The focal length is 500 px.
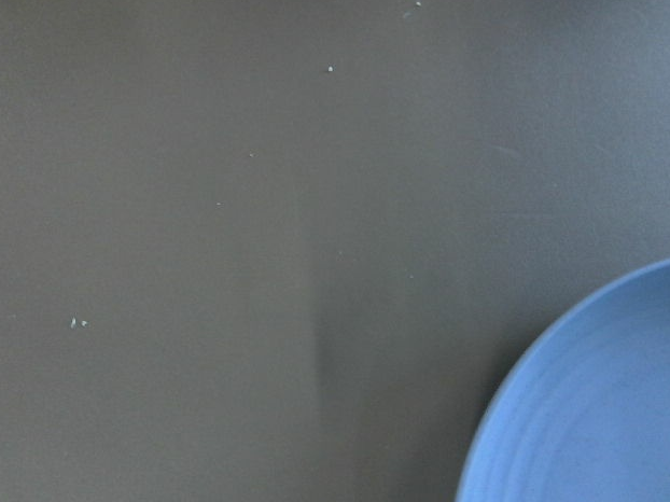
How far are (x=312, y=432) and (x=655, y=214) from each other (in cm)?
17.6

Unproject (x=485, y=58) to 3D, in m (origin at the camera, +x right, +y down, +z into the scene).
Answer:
(0.066, -0.084, 0.220)

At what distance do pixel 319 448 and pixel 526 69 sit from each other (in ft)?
0.60

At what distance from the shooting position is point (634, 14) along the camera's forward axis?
22.8 cm

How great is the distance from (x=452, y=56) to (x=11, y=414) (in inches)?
9.08

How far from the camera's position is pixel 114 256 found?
199mm

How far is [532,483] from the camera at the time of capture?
7.84 inches

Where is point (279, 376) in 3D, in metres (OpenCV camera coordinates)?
(-0.022, 0.050, 0.201)

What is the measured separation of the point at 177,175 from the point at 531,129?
0.499 feet

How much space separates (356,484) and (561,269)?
12.4cm

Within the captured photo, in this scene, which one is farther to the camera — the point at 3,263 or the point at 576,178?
the point at 576,178

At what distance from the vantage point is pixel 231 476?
19.6 centimetres

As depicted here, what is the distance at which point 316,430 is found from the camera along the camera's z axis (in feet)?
0.66

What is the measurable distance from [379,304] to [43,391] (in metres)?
0.14

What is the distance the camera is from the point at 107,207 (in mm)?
201

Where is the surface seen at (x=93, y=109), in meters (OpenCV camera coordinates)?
(-0.098, -0.057, 0.203)

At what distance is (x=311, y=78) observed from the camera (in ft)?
0.70

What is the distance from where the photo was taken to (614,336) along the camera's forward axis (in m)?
0.20

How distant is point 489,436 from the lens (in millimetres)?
186

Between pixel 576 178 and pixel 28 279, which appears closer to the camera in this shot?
pixel 28 279
